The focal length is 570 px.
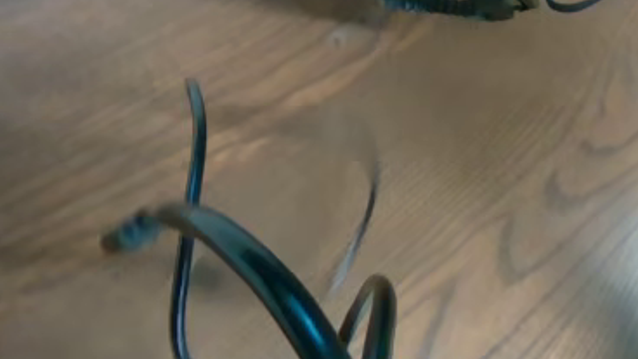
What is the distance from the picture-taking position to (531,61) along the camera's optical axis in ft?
1.852

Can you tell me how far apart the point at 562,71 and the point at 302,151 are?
30.3 cm

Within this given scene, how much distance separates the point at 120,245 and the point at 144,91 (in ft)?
0.404

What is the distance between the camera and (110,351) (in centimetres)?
36.9

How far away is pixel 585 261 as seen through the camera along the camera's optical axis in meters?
0.482

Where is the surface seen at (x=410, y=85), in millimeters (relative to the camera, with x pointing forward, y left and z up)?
(513, -84, 85)

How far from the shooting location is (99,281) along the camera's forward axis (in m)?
0.384

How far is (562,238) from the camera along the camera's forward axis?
486 mm

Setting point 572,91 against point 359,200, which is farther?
point 572,91

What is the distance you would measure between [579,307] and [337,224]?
224mm

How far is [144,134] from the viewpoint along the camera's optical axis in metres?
0.434

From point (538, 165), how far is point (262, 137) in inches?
10.11

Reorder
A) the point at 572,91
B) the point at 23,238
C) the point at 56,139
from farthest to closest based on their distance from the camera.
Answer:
the point at 572,91, the point at 56,139, the point at 23,238

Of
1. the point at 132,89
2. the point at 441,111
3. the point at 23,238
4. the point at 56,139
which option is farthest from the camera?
the point at 441,111

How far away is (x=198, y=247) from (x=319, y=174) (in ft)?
0.362

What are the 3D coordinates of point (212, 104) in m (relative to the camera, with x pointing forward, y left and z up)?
(0.457, 0.082, 0.058)

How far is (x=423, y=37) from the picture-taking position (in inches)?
21.28

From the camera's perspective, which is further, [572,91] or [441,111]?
[572,91]

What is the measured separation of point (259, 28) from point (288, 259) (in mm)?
206

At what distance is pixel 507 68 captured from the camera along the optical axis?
0.551m

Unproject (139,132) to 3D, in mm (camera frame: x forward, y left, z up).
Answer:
(433, 131, 34)

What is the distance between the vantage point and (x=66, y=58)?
0.443 meters
